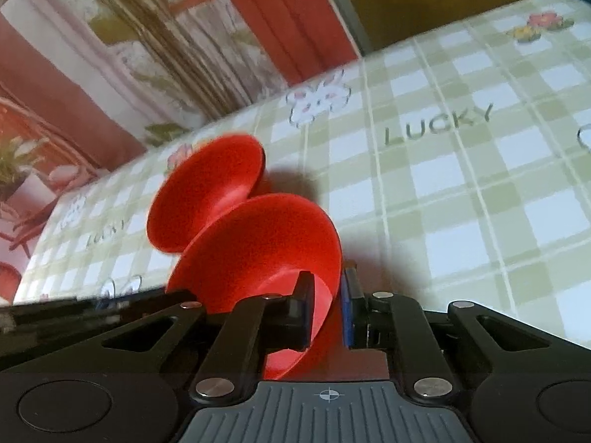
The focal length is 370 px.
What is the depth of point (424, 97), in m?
0.320
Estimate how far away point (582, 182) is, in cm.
19.6
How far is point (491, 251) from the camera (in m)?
0.203
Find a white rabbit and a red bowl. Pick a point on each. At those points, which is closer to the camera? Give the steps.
White rabbit: at (307, 101), depth: about 40.6 cm
Red bowl: at (255, 251), depth: about 22.1 cm
Comparison: 22.1 < 40.6
Answer: red bowl
